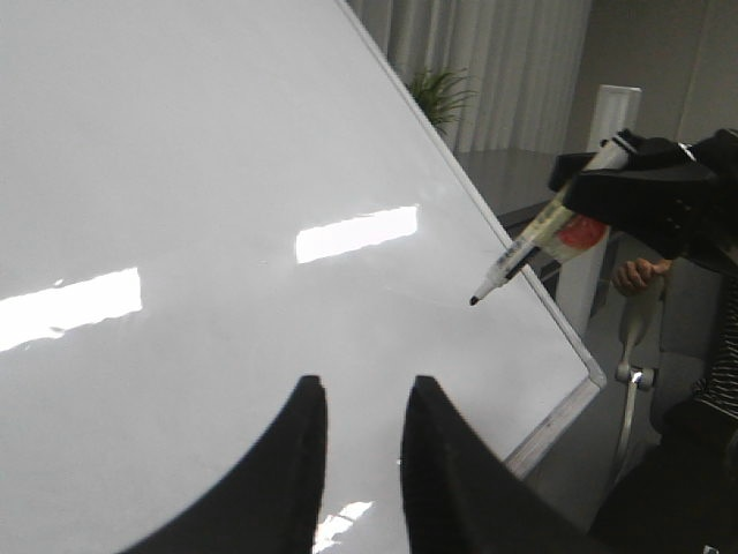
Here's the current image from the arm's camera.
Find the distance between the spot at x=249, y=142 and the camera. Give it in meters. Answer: 0.425 meters.
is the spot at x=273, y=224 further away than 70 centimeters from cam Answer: No.
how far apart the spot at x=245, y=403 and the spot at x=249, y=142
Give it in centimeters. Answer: 20.1 centimeters.
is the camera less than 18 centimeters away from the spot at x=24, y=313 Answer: No.
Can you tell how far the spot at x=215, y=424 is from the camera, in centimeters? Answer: 29.6 centimeters.
